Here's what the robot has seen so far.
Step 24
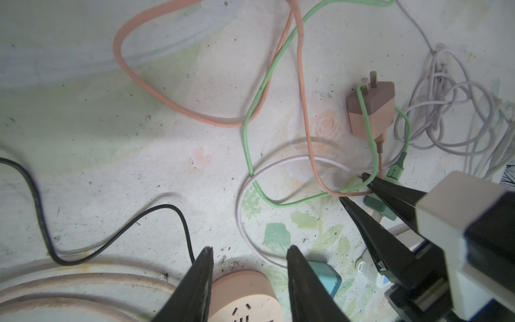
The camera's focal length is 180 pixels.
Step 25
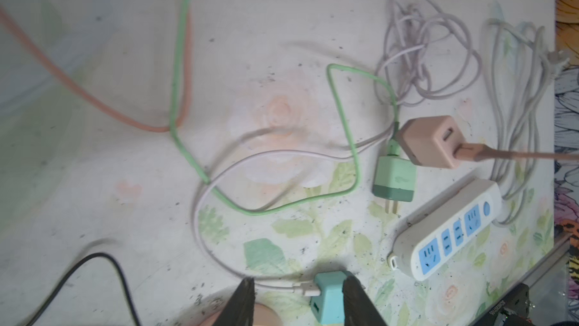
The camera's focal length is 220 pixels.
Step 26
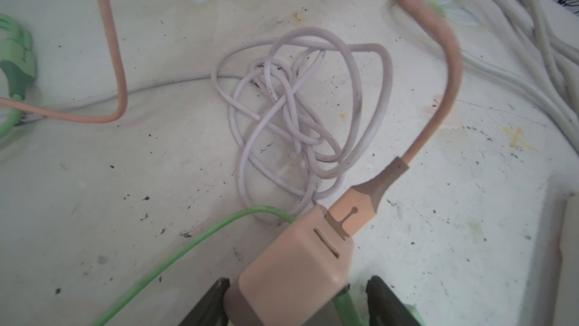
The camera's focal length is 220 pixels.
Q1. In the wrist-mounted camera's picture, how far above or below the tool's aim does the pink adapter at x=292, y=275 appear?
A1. Shift 27 mm up to line up.

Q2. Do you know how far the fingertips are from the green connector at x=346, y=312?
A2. Something like 26 mm.

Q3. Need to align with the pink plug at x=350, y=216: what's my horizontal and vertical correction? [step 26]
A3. Adjust 18 mm to the right and 39 mm up.

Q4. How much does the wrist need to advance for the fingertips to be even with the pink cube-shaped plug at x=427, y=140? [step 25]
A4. Roughly 112 mm.

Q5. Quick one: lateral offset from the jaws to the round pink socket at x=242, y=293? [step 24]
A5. About 7 mm to the left, I think.

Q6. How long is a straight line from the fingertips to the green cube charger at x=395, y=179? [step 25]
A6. roughly 178 mm

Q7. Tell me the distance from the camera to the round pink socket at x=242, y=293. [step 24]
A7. The round pink socket at x=242, y=293 sits about 175 mm away.

